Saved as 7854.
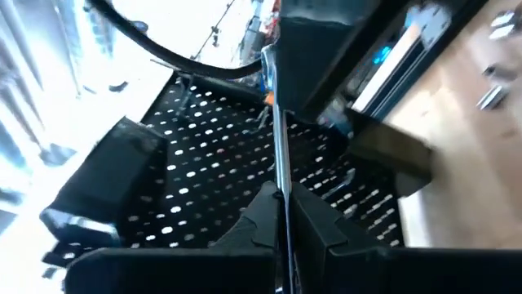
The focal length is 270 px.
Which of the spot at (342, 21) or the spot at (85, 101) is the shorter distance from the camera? The spot at (342, 21).
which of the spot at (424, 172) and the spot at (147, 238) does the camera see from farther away The spot at (424, 172).
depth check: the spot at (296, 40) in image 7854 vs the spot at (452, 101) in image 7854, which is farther The spot at (452, 101) in image 7854.
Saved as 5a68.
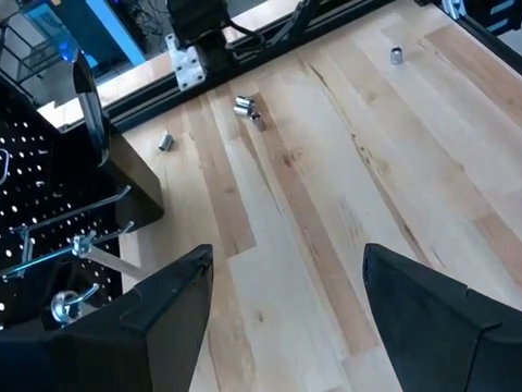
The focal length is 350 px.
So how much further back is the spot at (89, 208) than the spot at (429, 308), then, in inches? 14.1 inches.
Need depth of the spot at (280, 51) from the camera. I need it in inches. 24.4 inches.
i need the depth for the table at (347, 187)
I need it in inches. 17.9 inches.
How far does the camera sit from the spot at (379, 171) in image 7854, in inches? 14.8 inches.
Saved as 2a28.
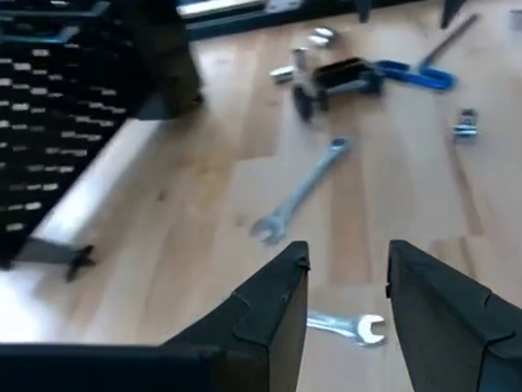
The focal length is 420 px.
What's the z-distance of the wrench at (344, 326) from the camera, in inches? 10.9 inches.
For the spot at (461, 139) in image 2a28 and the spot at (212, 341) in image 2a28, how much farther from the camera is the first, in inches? 12.2 inches.
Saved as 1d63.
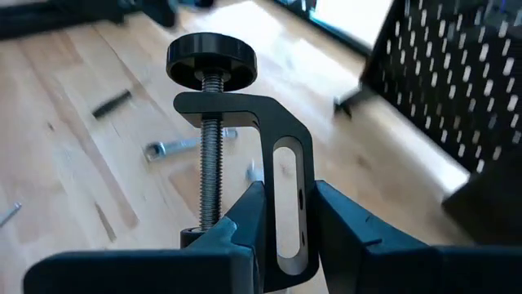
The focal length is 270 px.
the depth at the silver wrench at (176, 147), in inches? 12.2 inches.
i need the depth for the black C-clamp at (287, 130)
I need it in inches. 4.0 inches.
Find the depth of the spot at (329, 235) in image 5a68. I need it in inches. 16.9 inches.
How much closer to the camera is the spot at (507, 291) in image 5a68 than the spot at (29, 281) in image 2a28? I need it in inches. 2.3 inches.
